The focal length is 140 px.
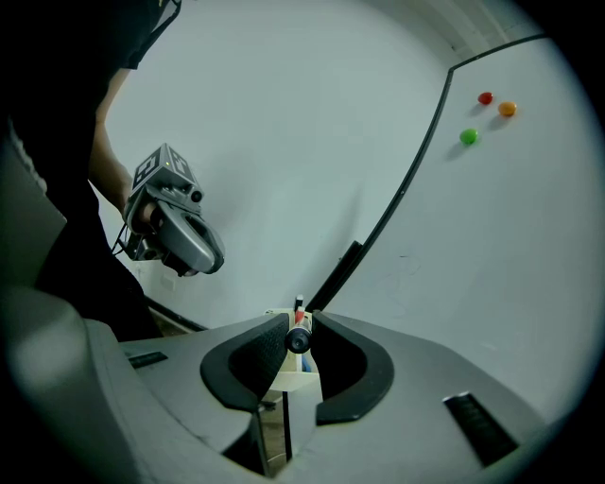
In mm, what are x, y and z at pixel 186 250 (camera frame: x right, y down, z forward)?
(-116, 11, 120)

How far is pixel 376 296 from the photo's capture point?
6.80 inches

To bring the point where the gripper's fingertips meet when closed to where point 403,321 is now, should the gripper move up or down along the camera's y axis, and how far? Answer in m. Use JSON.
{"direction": "down", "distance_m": 0.034}

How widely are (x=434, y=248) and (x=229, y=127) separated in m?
0.793

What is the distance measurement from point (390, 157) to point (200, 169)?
93.3cm

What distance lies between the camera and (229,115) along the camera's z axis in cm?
47.9

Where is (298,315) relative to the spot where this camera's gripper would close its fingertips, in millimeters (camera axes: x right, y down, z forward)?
(-1, 77, 125)

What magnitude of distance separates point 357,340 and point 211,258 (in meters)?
0.141

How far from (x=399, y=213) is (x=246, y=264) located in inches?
27.43

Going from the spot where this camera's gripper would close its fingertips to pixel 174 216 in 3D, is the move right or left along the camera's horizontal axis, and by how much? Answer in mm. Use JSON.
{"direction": "left", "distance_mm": 132}

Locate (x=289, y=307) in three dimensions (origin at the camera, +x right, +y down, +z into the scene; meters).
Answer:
(-0.081, 0.415, 0.831)

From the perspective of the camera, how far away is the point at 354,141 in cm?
57.5

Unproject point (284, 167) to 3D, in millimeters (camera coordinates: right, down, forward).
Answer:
(-83, -319, 588)

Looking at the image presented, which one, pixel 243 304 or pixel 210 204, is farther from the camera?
pixel 243 304

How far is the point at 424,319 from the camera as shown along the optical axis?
103 millimetres

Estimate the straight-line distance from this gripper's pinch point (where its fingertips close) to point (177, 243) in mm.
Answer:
131

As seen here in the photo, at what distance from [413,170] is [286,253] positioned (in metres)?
0.616

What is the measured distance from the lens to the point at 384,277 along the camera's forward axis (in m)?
0.176

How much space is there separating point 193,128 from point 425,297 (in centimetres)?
93.7

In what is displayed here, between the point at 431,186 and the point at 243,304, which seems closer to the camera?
the point at 431,186

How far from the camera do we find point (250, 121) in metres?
0.504

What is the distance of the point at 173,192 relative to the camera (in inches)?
5.69

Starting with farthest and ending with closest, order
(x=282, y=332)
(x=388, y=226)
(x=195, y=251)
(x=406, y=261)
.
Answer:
(x=388, y=226)
(x=406, y=261)
(x=195, y=251)
(x=282, y=332)

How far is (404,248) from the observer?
16.7 cm

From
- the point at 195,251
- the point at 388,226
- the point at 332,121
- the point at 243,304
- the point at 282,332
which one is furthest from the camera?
the point at 243,304

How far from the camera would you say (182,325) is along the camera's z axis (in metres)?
0.700
